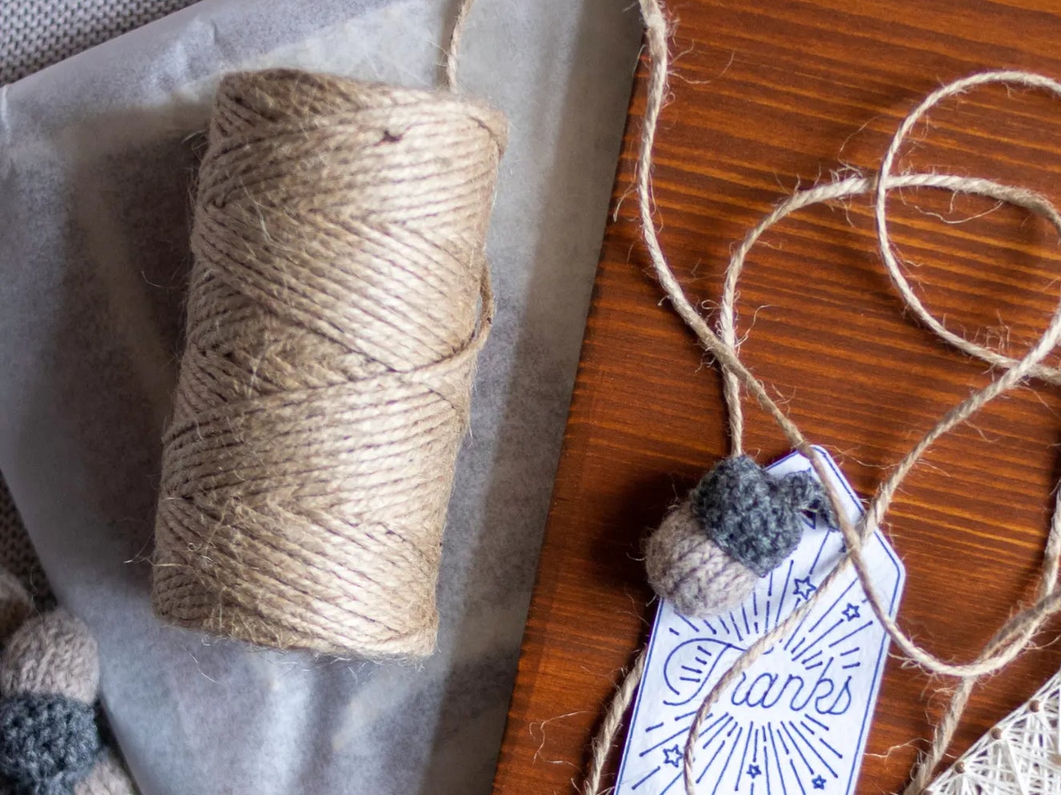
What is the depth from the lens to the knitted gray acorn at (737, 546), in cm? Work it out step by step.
Edges: (661, 597), (812, 472)
Actual size across the line of sight ≈ 4.0 cm
Size in the image = √((812 - 661)² + (597 - 472)²) = 196 px
Focal length ≈ 3010 px
Depth = focal length · actual size / size in the image = 3010 · 4.0 / 196 = 61.4 cm
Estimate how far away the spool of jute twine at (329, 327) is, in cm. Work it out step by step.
Edges: (363, 80), (292, 648)
Actual size across the line of sight ≈ 11.7 cm
Size in the image = √((363 - 292)² + (648 - 80)²) = 572 px
Depth = focal length · actual size / size in the image = 3010 · 11.7 / 572 = 61.6 cm
